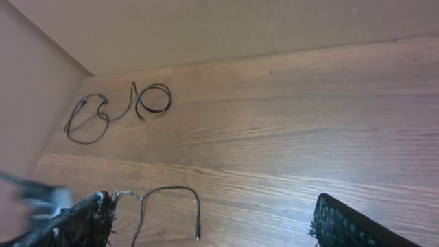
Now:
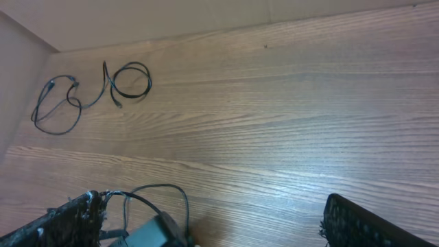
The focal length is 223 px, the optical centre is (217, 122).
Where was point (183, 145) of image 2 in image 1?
[197, 153]
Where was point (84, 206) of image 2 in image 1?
on the gripper
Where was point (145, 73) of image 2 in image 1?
[167, 92]
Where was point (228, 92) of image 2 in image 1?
[238, 109]
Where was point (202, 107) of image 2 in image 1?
[215, 121]
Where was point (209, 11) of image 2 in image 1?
[224, 42]
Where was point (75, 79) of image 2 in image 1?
[105, 97]
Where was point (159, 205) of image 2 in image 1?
[173, 205]
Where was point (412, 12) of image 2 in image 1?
[394, 46]
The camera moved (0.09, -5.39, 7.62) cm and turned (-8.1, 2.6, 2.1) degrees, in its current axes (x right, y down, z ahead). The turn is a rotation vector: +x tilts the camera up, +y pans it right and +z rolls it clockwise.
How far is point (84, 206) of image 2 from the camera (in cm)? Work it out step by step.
In image 1: it moves with the camera, so can't triangulate
Depth: about 8.0 cm
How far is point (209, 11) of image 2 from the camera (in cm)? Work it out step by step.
In image 1: (224, 42)
Lens distortion: small
Corrected for the turn = (224, 42) rotated by (8.1, -2.6, -2.1) degrees = (210, 4)
Shift in y = 4 - 11 = -7 px, too small to triangulate
Depth: about 57.7 cm
